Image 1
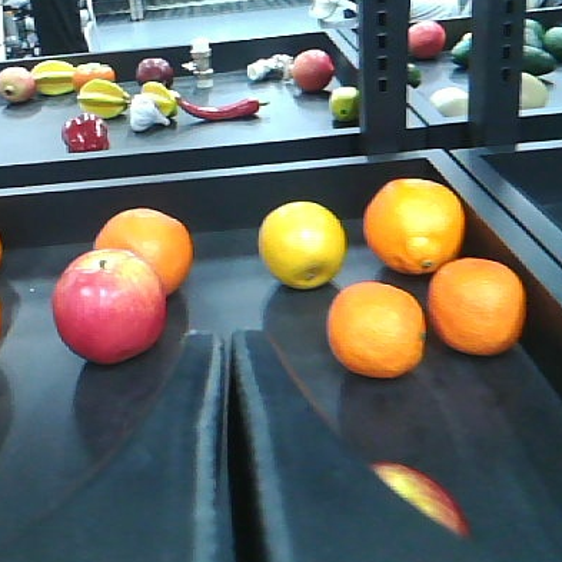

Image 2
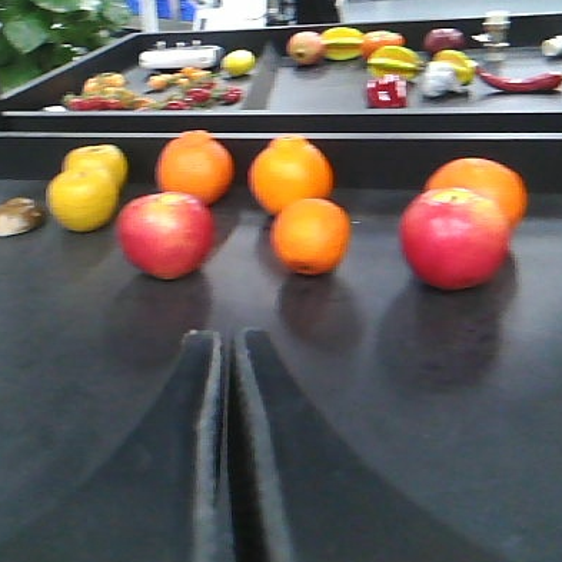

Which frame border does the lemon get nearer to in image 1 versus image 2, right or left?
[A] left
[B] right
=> [B]
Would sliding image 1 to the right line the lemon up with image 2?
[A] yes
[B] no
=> [B]
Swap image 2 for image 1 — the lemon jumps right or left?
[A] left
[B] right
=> [B]
